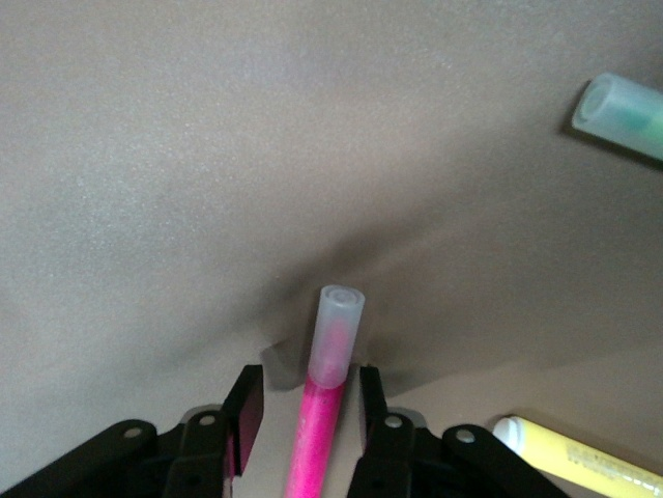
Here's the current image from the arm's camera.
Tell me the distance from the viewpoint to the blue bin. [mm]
I'd need a view that shows the blue bin, and this one doesn't.
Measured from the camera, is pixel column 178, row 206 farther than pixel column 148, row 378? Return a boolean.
false
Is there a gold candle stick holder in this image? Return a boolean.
false
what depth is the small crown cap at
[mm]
I don't see any small crown cap in this image.
